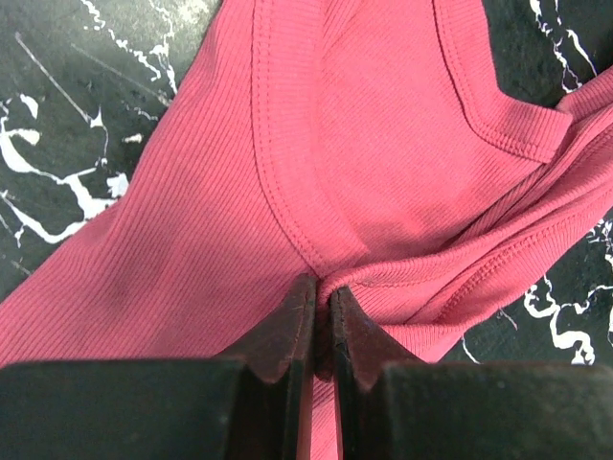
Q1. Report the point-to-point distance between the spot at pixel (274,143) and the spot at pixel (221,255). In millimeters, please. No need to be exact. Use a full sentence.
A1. In the real scene, the spot at pixel (274,143) and the spot at pixel (221,255) are separated by 39 millimetres, point to point.

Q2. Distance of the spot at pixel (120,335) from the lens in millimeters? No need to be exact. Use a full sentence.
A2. In camera coordinates, the spot at pixel (120,335) has a depth of 132 millimetres.

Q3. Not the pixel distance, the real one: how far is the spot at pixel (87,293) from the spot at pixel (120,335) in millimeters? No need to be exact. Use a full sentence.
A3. The spot at pixel (87,293) and the spot at pixel (120,335) are 17 millimetres apart.

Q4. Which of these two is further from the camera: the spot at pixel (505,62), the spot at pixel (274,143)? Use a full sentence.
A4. Between the spot at pixel (274,143) and the spot at pixel (505,62), the one that lies farther from the camera is the spot at pixel (505,62).

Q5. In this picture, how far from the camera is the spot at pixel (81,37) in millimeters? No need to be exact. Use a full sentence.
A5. The distance from the camera to the spot at pixel (81,37) is 116 millimetres.

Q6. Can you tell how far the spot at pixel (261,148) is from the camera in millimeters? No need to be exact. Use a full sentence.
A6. In this image, the depth of the spot at pixel (261,148) is roughly 126 millimetres.

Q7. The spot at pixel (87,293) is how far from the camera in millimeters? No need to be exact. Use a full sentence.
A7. Relative to the camera, the spot at pixel (87,293) sits at a depth of 125 millimetres.

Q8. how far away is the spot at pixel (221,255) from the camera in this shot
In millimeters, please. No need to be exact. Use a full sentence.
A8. The estimated depth of the spot at pixel (221,255) from the camera is 133 millimetres.

